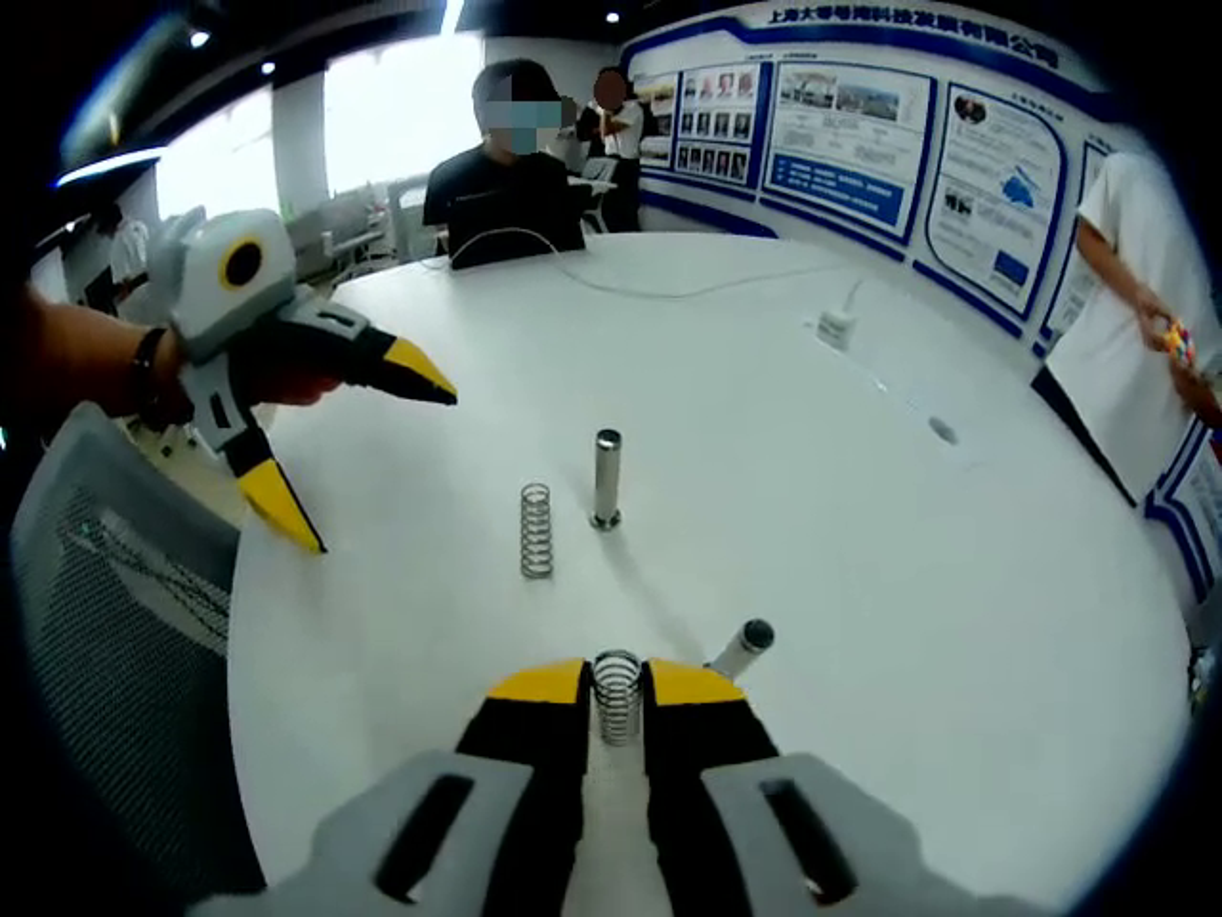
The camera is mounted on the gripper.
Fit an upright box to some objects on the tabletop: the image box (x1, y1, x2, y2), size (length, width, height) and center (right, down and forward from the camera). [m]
- metal cylindrical pin: [590, 430, 622, 531], [0.013, 0.009, 0.058], [-0.002, 0.014, 0.195] m

